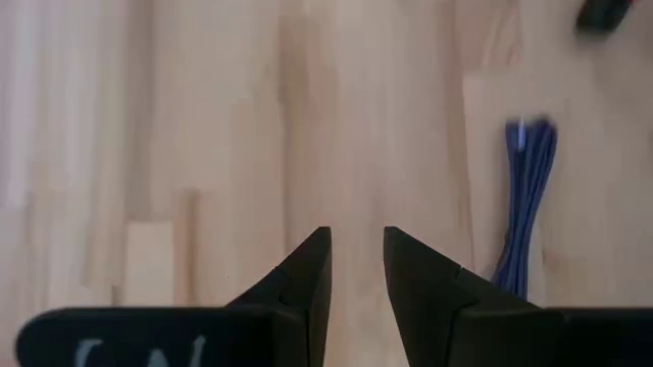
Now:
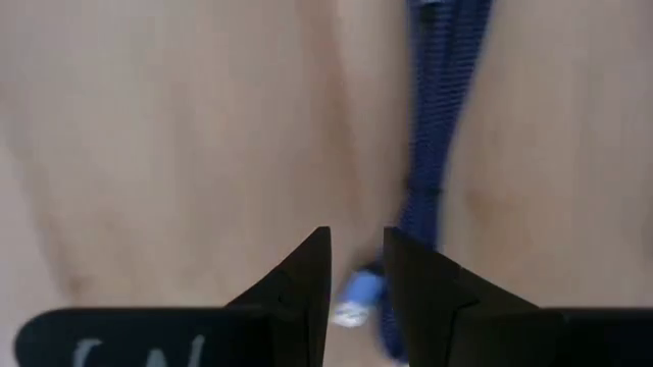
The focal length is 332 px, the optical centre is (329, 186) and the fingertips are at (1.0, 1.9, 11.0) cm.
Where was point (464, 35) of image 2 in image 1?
[542, 159]
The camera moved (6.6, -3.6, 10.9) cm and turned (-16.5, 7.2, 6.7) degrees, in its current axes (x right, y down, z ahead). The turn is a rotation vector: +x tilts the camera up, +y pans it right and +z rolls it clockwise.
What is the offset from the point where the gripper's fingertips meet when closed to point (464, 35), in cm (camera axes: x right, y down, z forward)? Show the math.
In image 1: (542, 159)
Lens distortion: too large to triangulate
Depth ≈ 12.0 cm
Right of the camera = (x − centre x) × depth ÷ focal length = (464 − 329) × 12.0 ÷ 332 = 4.9 cm
Down from the camera = (y − centre y) × depth ÷ focal length = (35 − 186) × 12.0 ÷ 332 = -5.5 cm
Offset = (right, down, depth) − fingertips = (4.9, -5.5, 12.0) − (1.0, 1.9, 11.0) = (3.9, -7.4, 1.0) cm
Is that point where the fingertips would close? no
